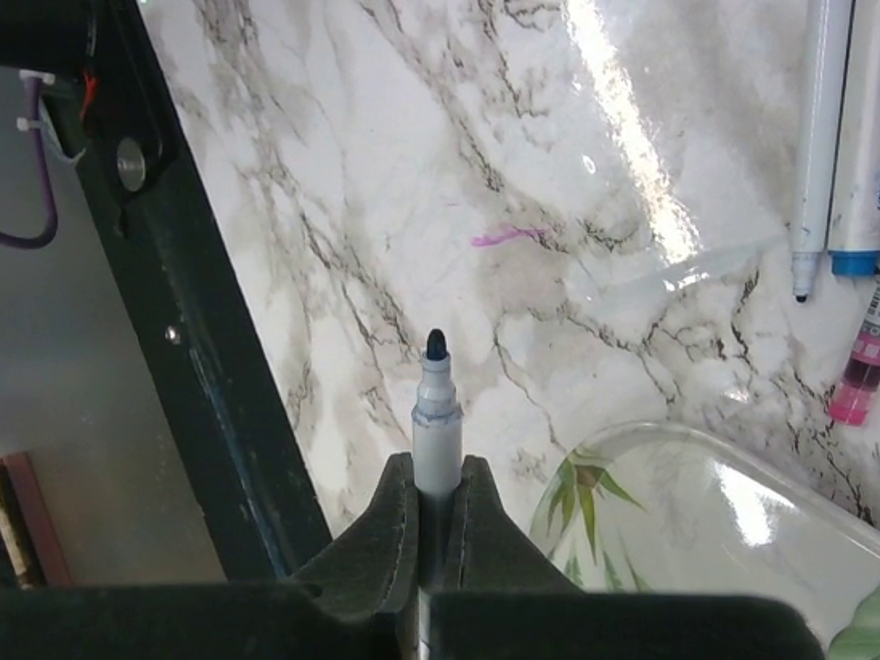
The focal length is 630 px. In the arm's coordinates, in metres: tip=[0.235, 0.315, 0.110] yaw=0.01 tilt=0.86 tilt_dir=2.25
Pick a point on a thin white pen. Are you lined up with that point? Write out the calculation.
Thin white pen: pixel (826, 140)
Spot straight below the gripper: (610, 391)
Gap right in the picture ≈ 0.062 m
Gap up in the picture ≈ 0.078 m
Picture right, in the arm's axes = (cos(yaw), sin(yaw)) = (cos(0.01), sin(0.01)) = (1.000, 0.010)
Picture up, in the arm's axes = (-sin(yaw), cos(yaw)) = (-0.010, 1.000)
Move = gap right × picture right + gap up × picture up = 0.062 × (1.000, 0.010) + 0.078 × (-0.010, 1.000) = (0.061, 0.079) m
New position = tip + move = (0.235, 0.315) + (0.061, 0.079) = (0.296, 0.394) m
Length of the move = √(0.061² + 0.079²) = 0.100 m
Lined up (within 0.02 m)? 0.100 ≥ 0.02, so no
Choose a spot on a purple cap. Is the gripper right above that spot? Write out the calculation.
Purple cap: pixel (850, 405)
Spot straight below the gripper: (610, 391)
Gap right in the picture ≈ 0.075 m
Gap up in the picture ≈ 0.007 m, ignoring height (the point only appears below the landing spot because of the viewpoint)
Picture right, in the arm's axes = (cos(yaw), sin(yaw)) = (cos(0.01), sin(0.01)) = (1.000, 0.010)
Picture up, in the arm's axes = (-sin(yaw), cos(yaw)) = (-0.010, 1.000)
Move = gap right × picture right + gap up × picture up = 0.075 × (1.000, 0.010) + 0.007 × (-0.010, 1.000) = (0.075, 0.008) m
New position = tip + move = (0.235, 0.315) + (0.075, 0.008) = (0.310, 0.323) m
Length of the move = √(0.075² + 0.008²) = 0.075 m
Lined up (within 0.02 m)? 0.075 ≥ 0.02, so no
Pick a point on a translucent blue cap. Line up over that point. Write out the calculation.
Translucent blue cap: pixel (847, 264)
Spot straight below the gripper: (610, 391)
Gap right in the picture ≈ 0.070 m
Gap up in the picture ≈ 0.046 m
Picture right, in the arm's axes = (cos(yaw), sin(yaw)) = (cos(0.01), sin(0.01)) = (1.000, 0.010)
Picture up, in the arm's axes = (-sin(yaw), cos(yaw)) = (-0.010, 1.000)
Move = gap right × picture right + gap up × picture up = 0.070 × (1.000, 0.010) + 0.046 × (-0.010, 1.000) = (0.070, 0.047) m
New position = tip + move = (0.235, 0.315) + (0.070, 0.047) = (0.305, 0.362) m
Length of the move = √(0.070² + 0.047²) = 0.084 m
Lined up before the move (within 0.02 m)? 0.084 ≥ 0.02, so no
